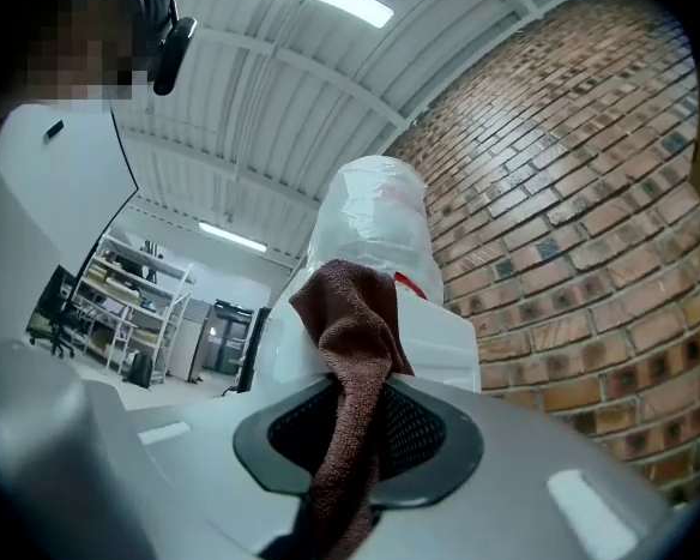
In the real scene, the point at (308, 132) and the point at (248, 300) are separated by 364 cm, point to point.
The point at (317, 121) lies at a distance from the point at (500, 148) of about 191 cm.
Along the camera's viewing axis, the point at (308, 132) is 169 cm out.
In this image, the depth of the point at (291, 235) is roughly 317 cm.
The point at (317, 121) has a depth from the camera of 158 cm.
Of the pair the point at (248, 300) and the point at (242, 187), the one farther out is the point at (248, 300).
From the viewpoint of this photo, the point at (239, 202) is 257 cm away.
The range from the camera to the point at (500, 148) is 42 cm.
